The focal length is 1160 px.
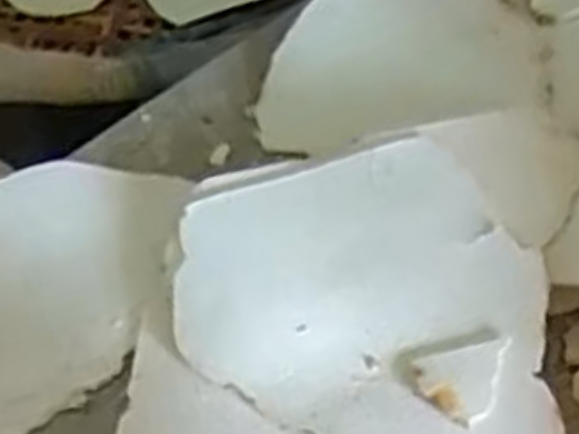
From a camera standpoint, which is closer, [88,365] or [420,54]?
[88,365]

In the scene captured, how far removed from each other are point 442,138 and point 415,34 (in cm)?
9.9

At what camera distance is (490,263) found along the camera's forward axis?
0.472m

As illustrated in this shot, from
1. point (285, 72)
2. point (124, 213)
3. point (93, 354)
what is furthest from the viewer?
point (285, 72)

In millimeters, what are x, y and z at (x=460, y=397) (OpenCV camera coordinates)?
(65, 69, 442)

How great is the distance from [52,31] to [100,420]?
2.361 feet

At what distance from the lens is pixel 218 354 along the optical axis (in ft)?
1.560

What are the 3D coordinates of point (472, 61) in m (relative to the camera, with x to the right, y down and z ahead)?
(0.089, -0.075, 0.568)

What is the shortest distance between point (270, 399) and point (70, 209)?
0.484ft

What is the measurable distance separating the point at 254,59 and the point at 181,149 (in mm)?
65

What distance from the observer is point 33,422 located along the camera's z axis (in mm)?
477

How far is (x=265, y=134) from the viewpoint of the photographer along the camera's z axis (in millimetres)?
594

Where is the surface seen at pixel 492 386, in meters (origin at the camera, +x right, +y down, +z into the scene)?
(0.077, 0.065, 0.441)

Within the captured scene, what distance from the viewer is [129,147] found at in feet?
1.939

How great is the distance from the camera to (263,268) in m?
0.489

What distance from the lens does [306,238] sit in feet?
1.608

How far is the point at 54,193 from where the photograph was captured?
1.823ft

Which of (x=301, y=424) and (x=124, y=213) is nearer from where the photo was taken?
(x=301, y=424)

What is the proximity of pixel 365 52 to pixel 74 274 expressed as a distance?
0.192 m

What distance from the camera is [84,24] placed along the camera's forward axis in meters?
1.140

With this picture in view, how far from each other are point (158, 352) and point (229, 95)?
17.4cm

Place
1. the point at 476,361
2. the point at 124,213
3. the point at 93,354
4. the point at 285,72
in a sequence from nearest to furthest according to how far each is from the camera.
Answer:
the point at 476,361 < the point at 93,354 < the point at 124,213 < the point at 285,72

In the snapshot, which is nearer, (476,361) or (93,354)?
(476,361)
